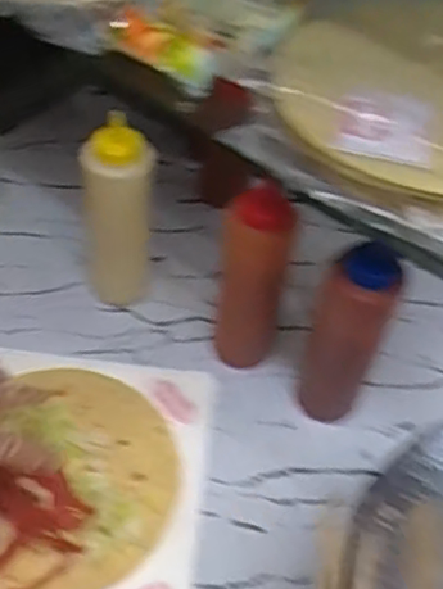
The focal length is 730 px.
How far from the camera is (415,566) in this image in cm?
44.2

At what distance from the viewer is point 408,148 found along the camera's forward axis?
0.443m

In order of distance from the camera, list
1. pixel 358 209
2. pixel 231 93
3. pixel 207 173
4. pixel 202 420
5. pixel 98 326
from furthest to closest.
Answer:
pixel 207 173
pixel 98 326
pixel 202 420
pixel 231 93
pixel 358 209

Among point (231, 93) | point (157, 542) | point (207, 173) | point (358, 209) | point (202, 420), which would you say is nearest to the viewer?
point (358, 209)

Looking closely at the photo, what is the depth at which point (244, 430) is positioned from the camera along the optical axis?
2.177 ft

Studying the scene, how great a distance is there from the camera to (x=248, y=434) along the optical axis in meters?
0.662

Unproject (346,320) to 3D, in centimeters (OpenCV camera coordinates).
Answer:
(9.7, 2.0, 58.1)

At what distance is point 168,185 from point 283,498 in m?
0.419

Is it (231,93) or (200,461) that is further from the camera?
(200,461)

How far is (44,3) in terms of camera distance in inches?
23.31

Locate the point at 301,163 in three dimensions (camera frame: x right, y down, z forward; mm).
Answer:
(51, -84, 477)

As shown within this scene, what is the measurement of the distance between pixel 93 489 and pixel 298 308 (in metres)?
0.286

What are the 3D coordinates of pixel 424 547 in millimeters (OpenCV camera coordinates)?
(123, 155, 451)

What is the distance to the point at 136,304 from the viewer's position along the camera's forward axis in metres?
0.757

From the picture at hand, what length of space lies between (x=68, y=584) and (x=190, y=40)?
16.50 inches

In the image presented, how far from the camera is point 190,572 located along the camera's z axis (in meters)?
0.568

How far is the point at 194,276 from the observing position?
0.780m

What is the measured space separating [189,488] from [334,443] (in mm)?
139

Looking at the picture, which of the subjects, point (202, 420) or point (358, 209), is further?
point (202, 420)

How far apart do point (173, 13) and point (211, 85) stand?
0.196 ft

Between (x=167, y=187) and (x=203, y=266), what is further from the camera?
(x=167, y=187)

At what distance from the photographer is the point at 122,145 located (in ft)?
2.071

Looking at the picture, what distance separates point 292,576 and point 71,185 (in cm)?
51.2
